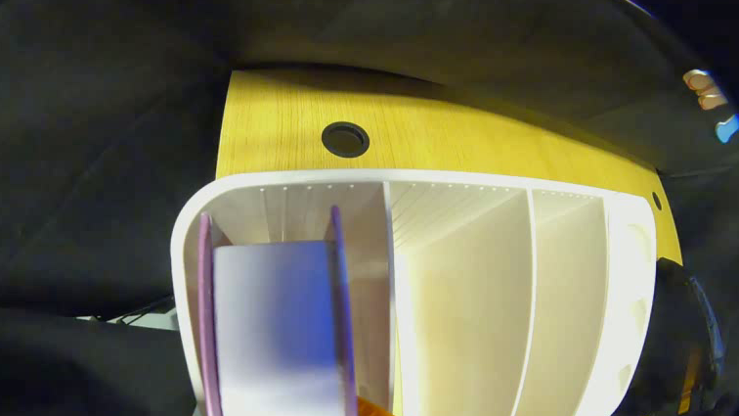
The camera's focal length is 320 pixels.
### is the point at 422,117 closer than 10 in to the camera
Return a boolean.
False

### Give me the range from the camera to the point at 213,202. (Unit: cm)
10.2 cm

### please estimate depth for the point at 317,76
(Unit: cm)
38.5 cm

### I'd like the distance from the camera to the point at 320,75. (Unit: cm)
38.6 cm

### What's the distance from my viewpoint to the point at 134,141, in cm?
26.4 cm

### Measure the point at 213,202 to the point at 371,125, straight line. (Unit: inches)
12.0 in

